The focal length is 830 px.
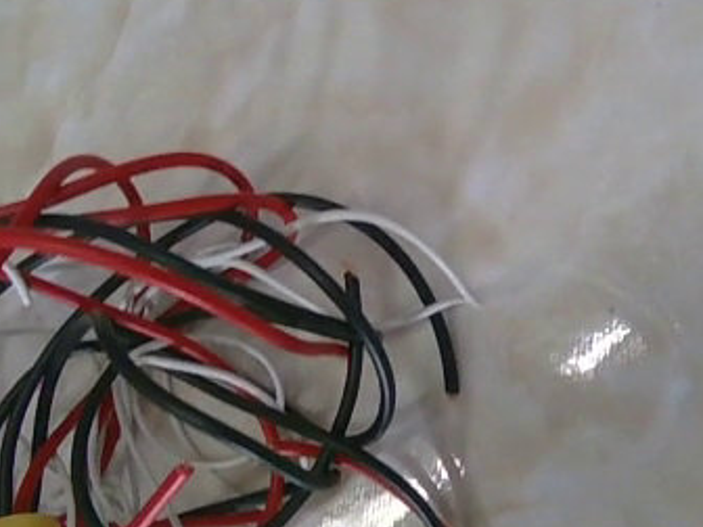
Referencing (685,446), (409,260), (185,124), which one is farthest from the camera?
(185,124)

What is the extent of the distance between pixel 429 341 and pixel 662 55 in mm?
83

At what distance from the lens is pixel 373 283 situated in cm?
19.8

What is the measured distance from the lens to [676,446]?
0.17 meters

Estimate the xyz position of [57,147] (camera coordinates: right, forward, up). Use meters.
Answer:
(-0.082, 0.234, 0.033)

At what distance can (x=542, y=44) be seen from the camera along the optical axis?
185mm

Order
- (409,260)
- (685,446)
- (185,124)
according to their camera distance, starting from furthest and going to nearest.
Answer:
(185,124), (409,260), (685,446)

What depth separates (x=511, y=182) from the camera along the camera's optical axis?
0.19 meters

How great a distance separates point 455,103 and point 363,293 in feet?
0.17

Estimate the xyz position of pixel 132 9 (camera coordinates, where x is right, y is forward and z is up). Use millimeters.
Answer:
(-59, 227, 70)

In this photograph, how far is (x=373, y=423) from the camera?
18.6 cm

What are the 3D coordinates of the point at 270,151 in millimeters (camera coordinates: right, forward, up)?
(-20, 210, 28)

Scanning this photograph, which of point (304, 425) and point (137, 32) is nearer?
point (304, 425)

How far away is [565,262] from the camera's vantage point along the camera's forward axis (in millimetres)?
181

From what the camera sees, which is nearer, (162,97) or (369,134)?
(369,134)

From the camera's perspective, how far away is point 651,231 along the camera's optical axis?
0.17m

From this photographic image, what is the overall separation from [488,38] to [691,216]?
2.42 inches

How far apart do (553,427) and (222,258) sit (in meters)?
0.09

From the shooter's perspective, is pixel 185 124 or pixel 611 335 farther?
pixel 185 124

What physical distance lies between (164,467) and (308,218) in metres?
0.08

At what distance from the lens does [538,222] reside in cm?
18.4

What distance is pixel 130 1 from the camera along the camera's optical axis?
0.23 metres

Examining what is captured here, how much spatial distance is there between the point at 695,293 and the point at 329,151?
92 millimetres
